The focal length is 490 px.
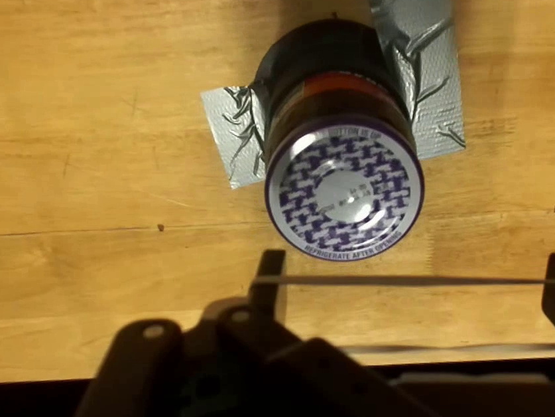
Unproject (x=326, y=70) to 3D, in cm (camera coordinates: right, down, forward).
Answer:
(2.4, -6.7, 23.4)

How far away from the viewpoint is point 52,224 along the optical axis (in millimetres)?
372

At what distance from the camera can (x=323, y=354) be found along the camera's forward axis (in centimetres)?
9.3

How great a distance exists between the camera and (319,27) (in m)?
0.280

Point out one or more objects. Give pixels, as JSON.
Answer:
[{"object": "thin pale band", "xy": [402, 280]}]

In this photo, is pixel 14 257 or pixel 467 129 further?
pixel 14 257

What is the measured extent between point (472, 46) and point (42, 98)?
27.1 centimetres

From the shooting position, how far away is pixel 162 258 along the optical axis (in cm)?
38.0

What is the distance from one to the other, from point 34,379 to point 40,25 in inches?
12.14

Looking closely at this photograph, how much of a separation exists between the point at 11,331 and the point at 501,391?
0.431 m

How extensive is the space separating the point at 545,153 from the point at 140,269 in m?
0.306

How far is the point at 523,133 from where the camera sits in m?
0.309

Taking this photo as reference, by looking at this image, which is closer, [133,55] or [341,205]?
[341,205]

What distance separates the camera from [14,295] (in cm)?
40.8

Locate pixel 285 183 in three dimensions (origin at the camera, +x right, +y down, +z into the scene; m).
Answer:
(0.003, -0.010, 0.194)

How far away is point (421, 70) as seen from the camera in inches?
11.60

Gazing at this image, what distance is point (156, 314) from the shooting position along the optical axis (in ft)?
1.337

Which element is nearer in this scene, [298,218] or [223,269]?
[298,218]
